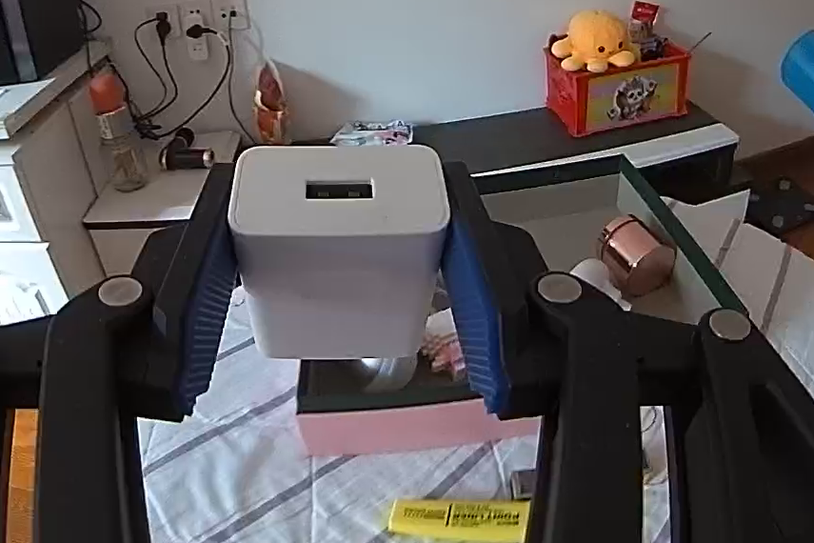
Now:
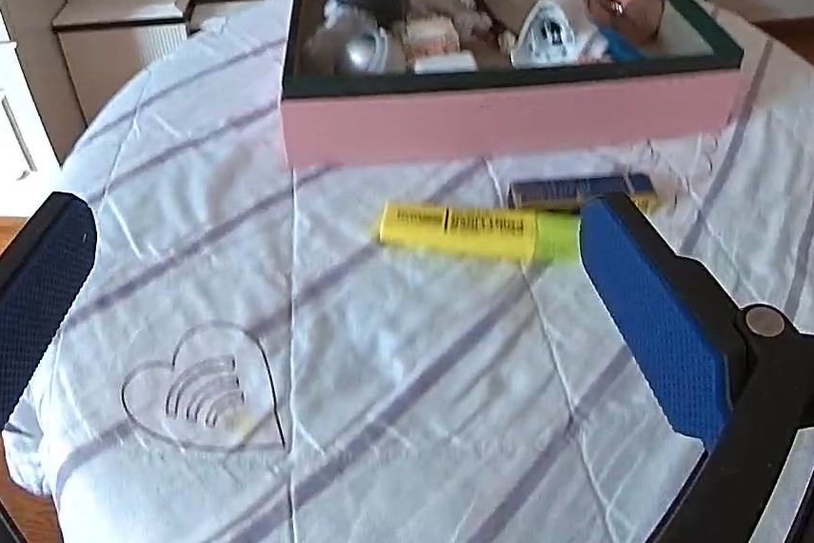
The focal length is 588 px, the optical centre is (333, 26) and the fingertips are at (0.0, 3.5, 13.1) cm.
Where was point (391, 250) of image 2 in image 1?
[399, 540]
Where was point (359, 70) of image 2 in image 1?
[369, 374]
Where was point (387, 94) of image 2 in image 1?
[396, 407]
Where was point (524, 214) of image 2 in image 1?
[520, 506]
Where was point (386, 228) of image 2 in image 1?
[394, 522]
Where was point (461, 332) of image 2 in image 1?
out of view
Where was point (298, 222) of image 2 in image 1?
[316, 512]
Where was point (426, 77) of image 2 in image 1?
[433, 389]
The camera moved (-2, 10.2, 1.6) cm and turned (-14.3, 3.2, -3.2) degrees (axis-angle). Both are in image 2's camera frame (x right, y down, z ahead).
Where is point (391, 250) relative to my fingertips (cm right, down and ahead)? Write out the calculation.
Same point in image 1: (399, 540)
Lens distortion: too large to triangulate
Estimated depth ≈ 26.6 cm
Right of the camera ≈ 2.8 cm
Down from the camera ≈ 10.7 cm
From the fingertips = (right, down, depth) − fingertips = (2.8, 10.7, 26.6) − (0.0, 3.5, 13.1) = (2.8, 7.2, 13.5) cm
Would the fingertips close on that exact spot? no
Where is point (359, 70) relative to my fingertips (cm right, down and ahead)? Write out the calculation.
Same point in image 1: (369, 374)
Lens distortion: too large to triangulate
Estimated depth ≈ 34.4 cm
Right of the camera = (x − centre x) × depth / focal length = (359 − 333) × 34.4 / 588 = 1.5 cm
Down from the camera = (y − centre y) × depth / focal length = (70 − 26) × 34.4 / 588 = 2.6 cm
From the fingertips = (right, down, depth) − fingertips = (1.5, 2.6, 34.4) − (0.0, 3.5, 13.1) = (1.5, -0.9, 21.3) cm
Would the fingertips close on that exact spot? no
